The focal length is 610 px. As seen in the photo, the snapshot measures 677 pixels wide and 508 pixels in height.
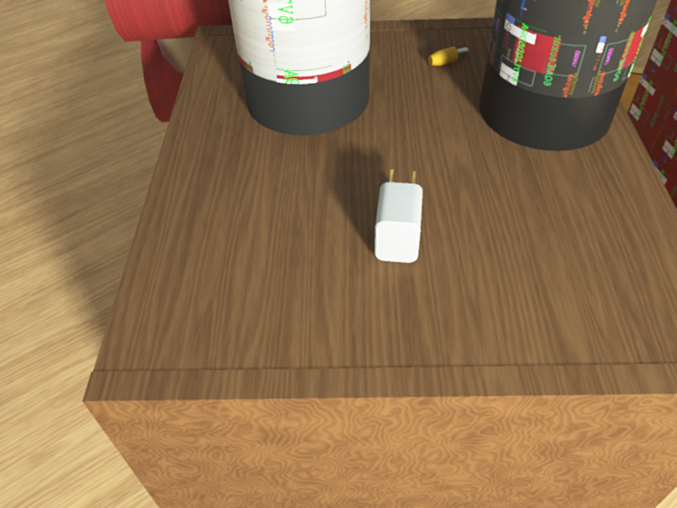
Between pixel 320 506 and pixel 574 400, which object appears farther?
pixel 320 506

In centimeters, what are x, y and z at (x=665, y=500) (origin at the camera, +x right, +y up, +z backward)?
(27.4, -20.7, -51.4)

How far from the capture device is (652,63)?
513 millimetres

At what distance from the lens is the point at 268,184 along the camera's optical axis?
37.9cm

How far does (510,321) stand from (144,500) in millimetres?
381

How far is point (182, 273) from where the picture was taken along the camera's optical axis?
33.5 cm

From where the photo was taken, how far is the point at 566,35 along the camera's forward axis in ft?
1.098

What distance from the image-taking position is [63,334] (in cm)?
64.6

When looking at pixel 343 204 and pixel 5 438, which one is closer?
pixel 343 204

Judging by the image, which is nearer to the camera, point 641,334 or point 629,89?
point 641,334

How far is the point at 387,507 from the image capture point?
0.389 meters

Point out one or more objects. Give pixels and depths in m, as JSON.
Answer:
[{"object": "plug", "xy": [447, 56], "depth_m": 0.454}, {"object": "charger", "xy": [399, 221], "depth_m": 0.313}]

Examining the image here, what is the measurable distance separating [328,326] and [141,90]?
2.486 ft

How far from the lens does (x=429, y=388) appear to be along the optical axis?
0.929ft

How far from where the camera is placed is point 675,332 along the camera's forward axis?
29.9 centimetres

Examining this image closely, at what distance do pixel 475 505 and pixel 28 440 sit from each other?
41.6 centimetres

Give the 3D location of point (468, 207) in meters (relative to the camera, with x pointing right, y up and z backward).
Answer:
(0.076, 0.027, -0.361)

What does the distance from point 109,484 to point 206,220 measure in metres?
0.310
